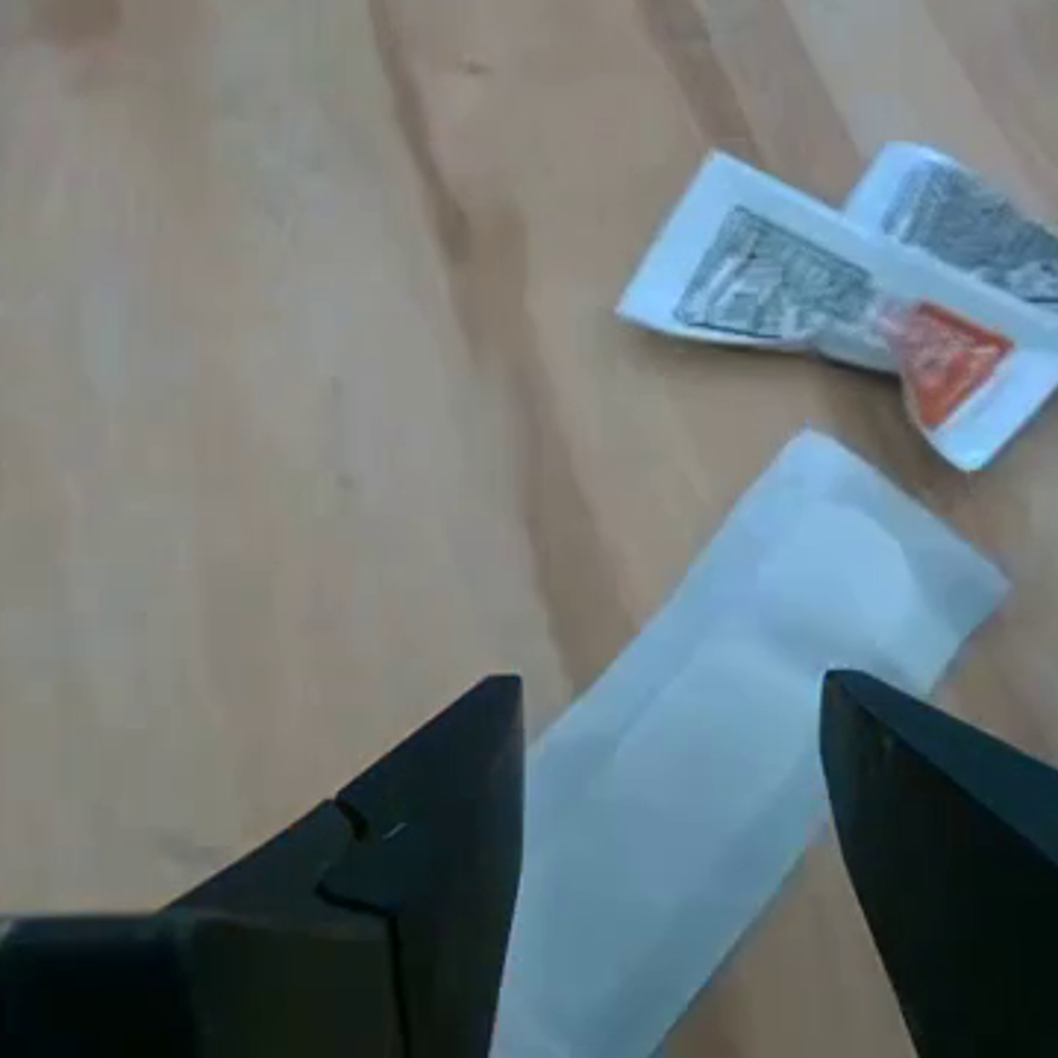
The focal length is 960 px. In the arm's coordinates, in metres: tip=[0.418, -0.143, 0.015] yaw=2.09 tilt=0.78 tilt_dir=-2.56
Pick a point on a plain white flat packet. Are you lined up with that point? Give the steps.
Plain white flat packet: at (762, 692)
Where the gripper would land, going straight down: (663, 735)
Offset right in the picture ≈ 0.013 m
Offset up in the picture ≈ 0.005 m
Picture right, in the arm's axes = (cos(yaw), sin(yaw)) = (cos(2.09), sin(2.09)) = (-0.496, 0.868)
Picture up, in the arm's axes = (-sin(yaw), cos(yaw)) = (-0.868, -0.496)
Move = offset right × picture right + offset up × picture up = 0.013 × (-0.496, 0.868) + 0.005 × (-0.868, -0.496) = (-0.011, 0.009) m
Goal = tip + move = (0.418, -0.143) + (-0.011, 0.009) = (0.407, -0.134) m
Distance to move = √((-0.011)² + 0.009²) = 0.014 m
Lined up (within 0.02 m)? 0.014 < 0.02, so yes
